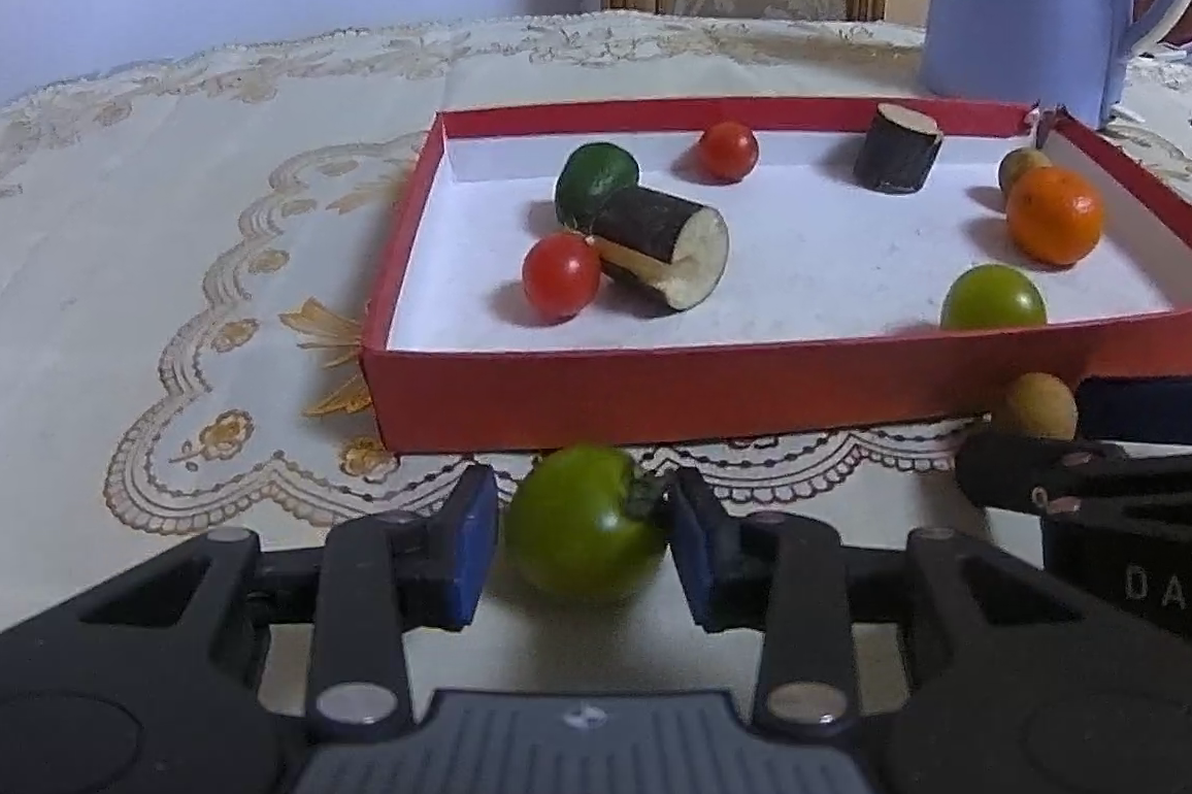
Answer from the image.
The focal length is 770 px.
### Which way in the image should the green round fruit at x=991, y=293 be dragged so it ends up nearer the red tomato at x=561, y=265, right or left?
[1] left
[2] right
[1] left

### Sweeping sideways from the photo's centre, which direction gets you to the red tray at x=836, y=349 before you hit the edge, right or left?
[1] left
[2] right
[2] right

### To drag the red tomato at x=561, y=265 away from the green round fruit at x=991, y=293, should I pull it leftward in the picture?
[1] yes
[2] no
[1] yes

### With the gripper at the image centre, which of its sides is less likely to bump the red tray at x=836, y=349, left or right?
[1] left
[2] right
[1] left

